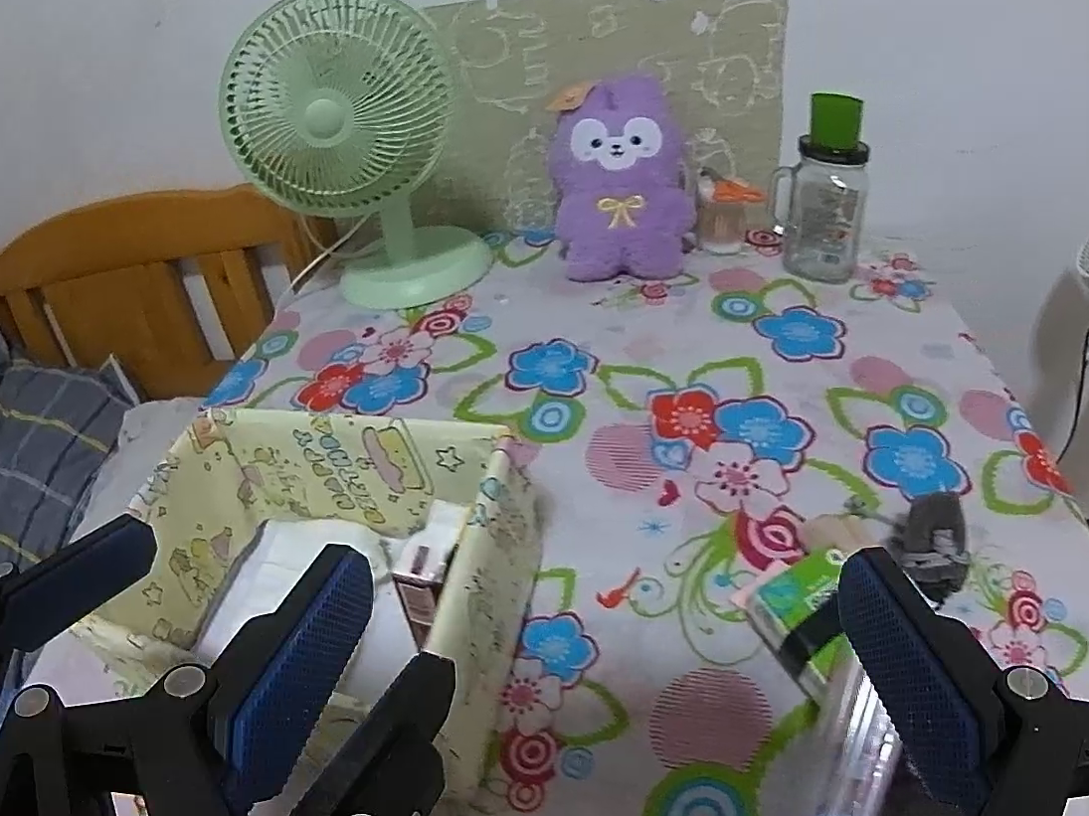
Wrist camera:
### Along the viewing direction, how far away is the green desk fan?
42.4 cm

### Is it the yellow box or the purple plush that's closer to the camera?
The yellow box

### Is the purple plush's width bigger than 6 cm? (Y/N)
Y

